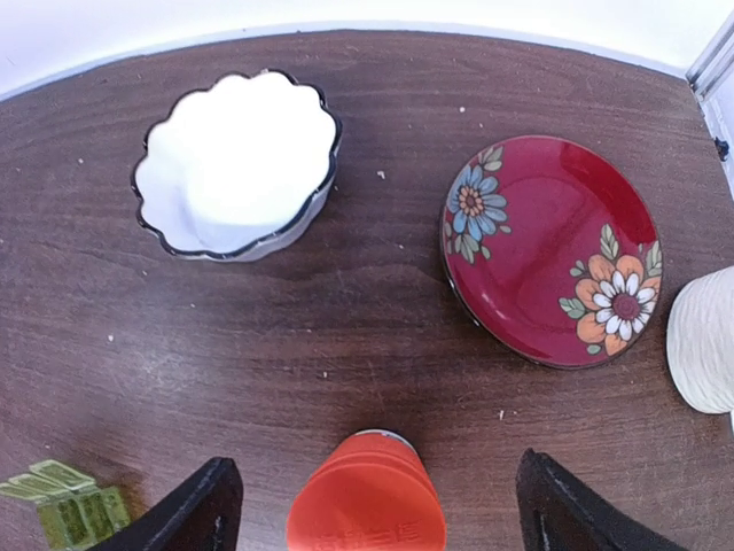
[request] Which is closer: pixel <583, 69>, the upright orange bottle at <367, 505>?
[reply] upright orange bottle at <367, 505>
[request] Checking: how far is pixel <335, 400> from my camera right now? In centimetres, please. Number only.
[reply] 21.8
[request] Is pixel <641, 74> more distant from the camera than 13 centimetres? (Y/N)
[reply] Y.
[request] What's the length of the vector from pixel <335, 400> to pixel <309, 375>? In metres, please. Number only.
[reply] 0.021
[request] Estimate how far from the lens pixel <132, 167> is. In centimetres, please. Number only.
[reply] 27.4
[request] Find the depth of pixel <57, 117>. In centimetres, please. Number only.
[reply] 30.5
